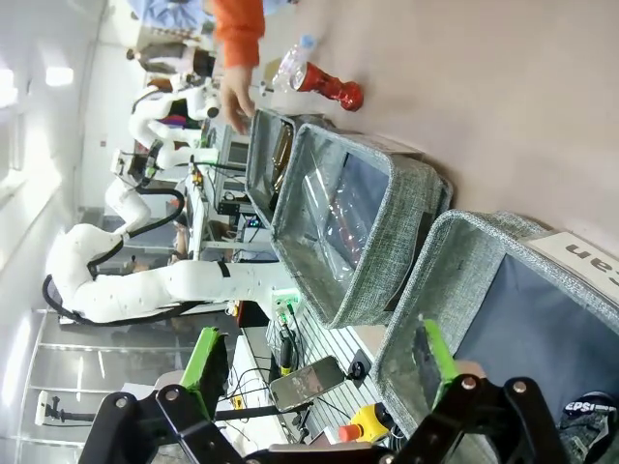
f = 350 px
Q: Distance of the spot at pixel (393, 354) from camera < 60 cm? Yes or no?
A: Yes
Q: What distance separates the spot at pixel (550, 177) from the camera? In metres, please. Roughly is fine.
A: 0.28 m
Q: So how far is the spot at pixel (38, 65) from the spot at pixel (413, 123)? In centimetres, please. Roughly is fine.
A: 392 cm
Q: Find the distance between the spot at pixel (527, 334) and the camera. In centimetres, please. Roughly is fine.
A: 28 cm
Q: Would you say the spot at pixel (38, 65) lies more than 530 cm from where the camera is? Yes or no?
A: No
